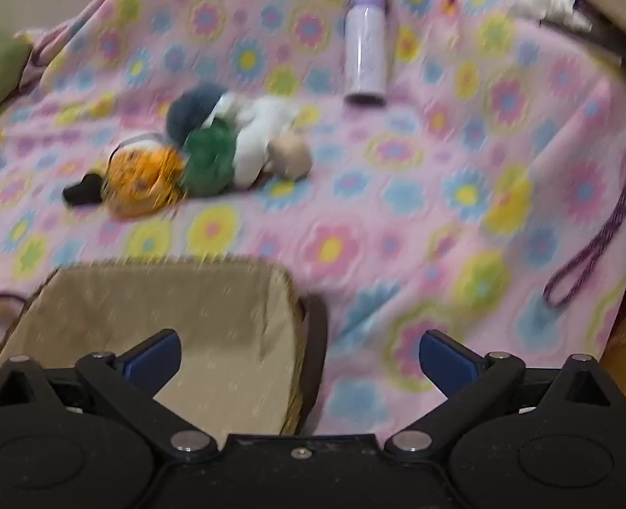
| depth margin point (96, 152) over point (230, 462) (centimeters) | 46.8 |
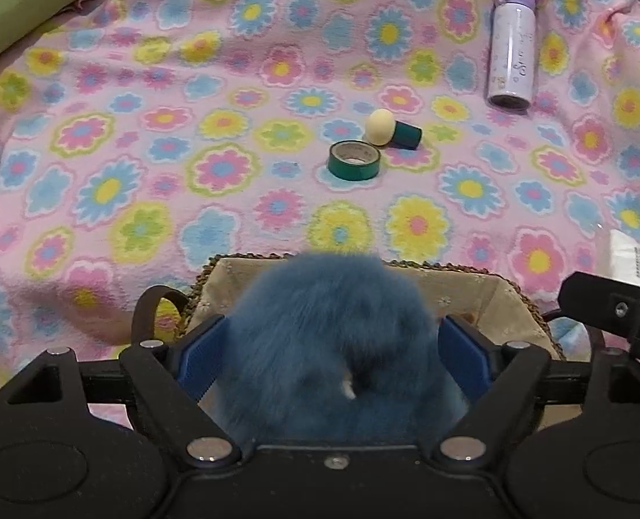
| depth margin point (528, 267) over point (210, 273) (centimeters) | 4.5 |
